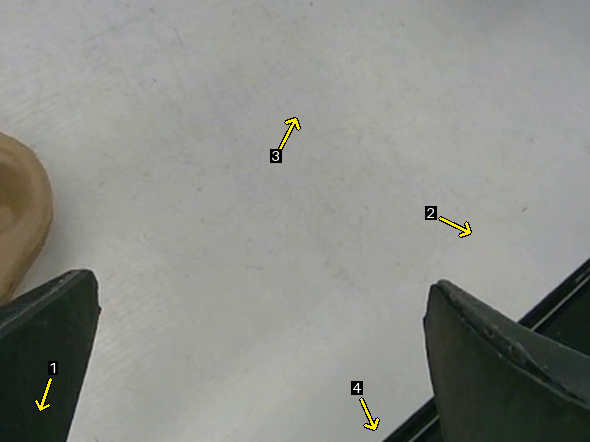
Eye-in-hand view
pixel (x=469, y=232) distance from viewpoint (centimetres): 43.4
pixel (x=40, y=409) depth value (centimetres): 11.5
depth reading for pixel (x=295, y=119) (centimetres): 42.4
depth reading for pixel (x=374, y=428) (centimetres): 37.8
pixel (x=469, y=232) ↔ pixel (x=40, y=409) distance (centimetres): 36.3
